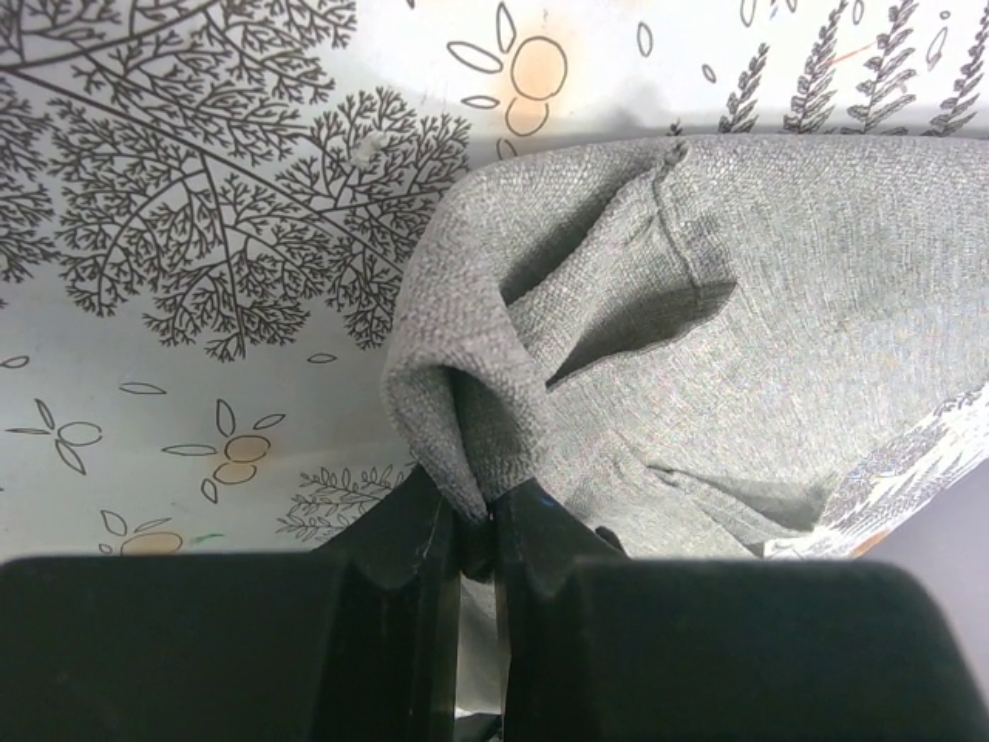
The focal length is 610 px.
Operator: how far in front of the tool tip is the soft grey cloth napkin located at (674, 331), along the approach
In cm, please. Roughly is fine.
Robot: 4 centimetres
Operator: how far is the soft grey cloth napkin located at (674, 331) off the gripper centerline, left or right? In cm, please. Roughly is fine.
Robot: right by 5 centimetres
